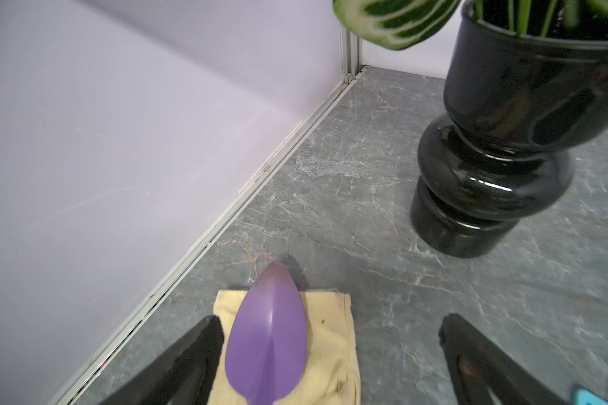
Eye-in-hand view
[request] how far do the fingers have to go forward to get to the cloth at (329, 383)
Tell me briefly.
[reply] 0.035 meters in the pointing direction.
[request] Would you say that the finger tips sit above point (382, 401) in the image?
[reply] Yes.
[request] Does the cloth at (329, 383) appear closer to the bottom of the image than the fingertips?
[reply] Yes.
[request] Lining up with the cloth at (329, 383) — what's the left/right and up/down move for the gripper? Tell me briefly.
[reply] That's 0.004 meters right and 0.112 meters down.
